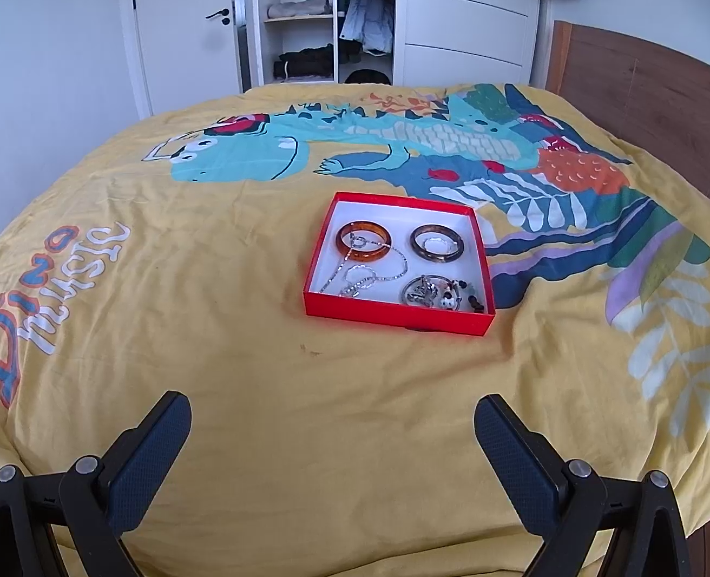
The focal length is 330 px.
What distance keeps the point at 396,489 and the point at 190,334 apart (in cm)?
26.3

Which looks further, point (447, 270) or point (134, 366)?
point (447, 270)

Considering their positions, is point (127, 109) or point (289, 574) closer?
point (289, 574)

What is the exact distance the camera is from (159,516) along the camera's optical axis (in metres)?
0.194

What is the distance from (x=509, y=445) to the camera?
3.17 inches

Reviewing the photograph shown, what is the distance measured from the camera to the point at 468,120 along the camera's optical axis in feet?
2.962

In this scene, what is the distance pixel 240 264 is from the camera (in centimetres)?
42.1

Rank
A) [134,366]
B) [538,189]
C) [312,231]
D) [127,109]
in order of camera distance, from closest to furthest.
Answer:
[134,366] → [312,231] → [538,189] → [127,109]

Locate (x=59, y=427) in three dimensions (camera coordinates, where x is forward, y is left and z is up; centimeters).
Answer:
(22.4, 31.1, -14.6)

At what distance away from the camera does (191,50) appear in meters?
1.564

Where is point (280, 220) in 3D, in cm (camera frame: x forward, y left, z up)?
(48.7, 11.2, 10.3)

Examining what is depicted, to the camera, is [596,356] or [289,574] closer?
[289,574]

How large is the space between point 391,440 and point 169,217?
492 millimetres

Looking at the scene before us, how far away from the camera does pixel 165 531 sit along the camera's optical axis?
0.609 ft

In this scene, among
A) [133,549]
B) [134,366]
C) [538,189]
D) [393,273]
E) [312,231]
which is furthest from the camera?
[538,189]

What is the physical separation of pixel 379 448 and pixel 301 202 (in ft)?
1.284

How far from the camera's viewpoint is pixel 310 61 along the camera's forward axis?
1.460 m

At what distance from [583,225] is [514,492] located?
58.3 cm

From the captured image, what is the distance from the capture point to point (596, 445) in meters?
0.244

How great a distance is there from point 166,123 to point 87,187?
49.1 centimetres

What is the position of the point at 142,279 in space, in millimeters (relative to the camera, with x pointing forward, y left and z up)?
(398, 296, 15)

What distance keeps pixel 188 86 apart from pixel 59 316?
7.049ft

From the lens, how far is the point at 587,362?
12.07 inches
